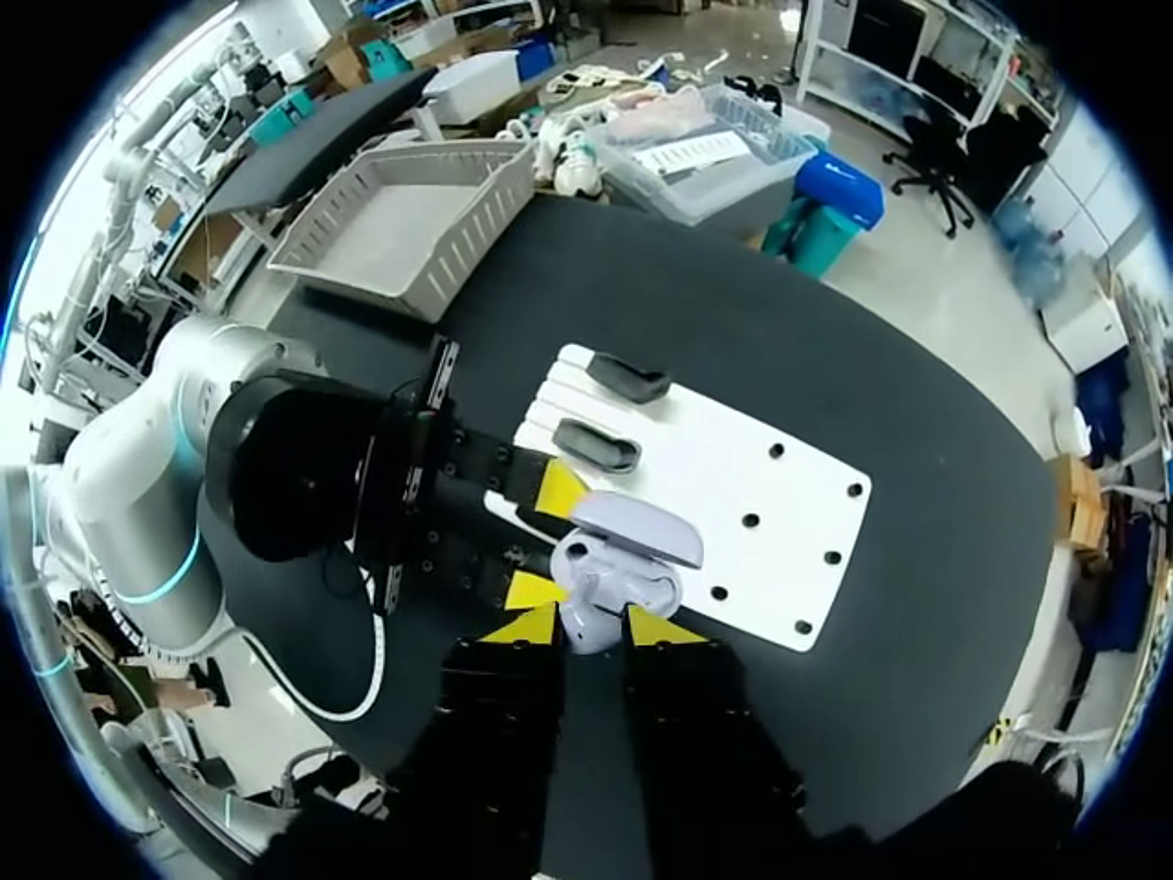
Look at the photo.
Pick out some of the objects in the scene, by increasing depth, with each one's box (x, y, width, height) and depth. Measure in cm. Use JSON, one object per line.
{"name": "white board with holes", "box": [515, 345, 357, 306], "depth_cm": 27.9}
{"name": "black plastic handle", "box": [554, 418, 87, 55], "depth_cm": 28.2}
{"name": "black plastic handle", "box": [586, 354, 85, 51], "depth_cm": 28.9}
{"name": "gray plastic basket", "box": [268, 139, 265, 184], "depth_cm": 41.6}
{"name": "teal trash bin", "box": [790, 205, 71, 72], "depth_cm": 95.1}

